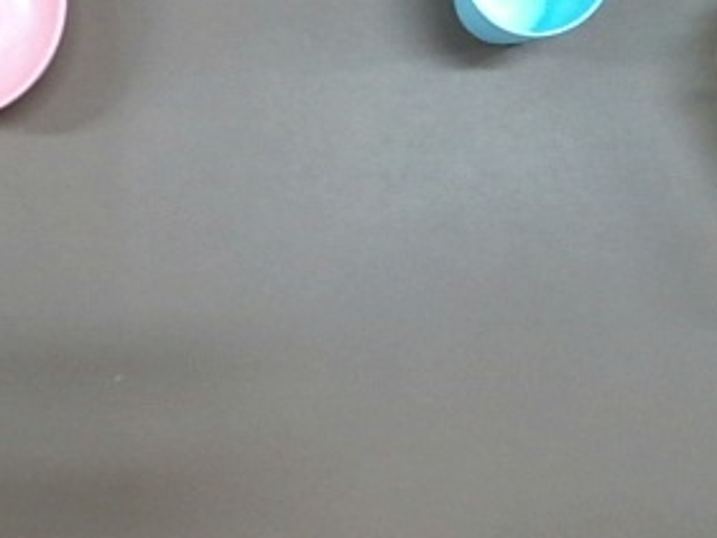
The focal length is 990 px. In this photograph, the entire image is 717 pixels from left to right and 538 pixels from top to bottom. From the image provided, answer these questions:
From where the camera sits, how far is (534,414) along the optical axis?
607 mm

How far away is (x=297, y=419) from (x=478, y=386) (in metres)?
0.111

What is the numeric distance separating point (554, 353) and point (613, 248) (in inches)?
2.77

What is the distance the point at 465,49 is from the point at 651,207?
0.471 ft

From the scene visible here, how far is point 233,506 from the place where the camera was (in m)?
0.597

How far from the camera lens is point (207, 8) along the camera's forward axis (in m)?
0.579

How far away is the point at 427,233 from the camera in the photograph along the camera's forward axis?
1.956 feet

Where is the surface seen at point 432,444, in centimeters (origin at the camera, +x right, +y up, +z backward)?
(4.4, -10.8, -60.4)

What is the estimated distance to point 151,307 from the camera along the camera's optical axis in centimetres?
58.7

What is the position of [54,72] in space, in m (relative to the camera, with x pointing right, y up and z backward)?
(-0.180, 0.116, -0.575)

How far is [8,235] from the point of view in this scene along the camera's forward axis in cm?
57.8

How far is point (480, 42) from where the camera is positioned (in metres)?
0.592

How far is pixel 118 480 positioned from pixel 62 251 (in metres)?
0.145

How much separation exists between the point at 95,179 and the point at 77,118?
3.7 cm

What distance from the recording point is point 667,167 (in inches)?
23.77

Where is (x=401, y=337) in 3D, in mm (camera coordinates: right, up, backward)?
(25, -42, -599)

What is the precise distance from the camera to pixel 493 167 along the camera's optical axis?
1.958ft

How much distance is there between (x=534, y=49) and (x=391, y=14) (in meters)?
0.085
